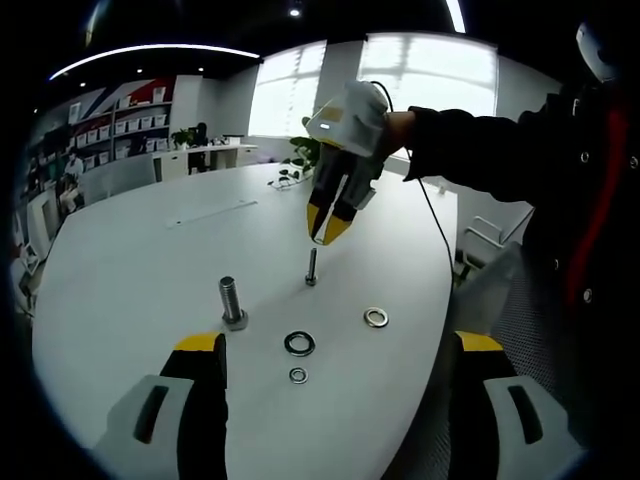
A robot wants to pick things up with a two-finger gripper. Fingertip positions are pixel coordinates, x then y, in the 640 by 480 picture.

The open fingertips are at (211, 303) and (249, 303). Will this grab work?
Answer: Yes

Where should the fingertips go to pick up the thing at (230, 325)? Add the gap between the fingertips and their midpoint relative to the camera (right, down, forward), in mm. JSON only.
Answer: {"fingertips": [[208, 293], [255, 310]], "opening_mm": 65, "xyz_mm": [-114, 66, 217]}

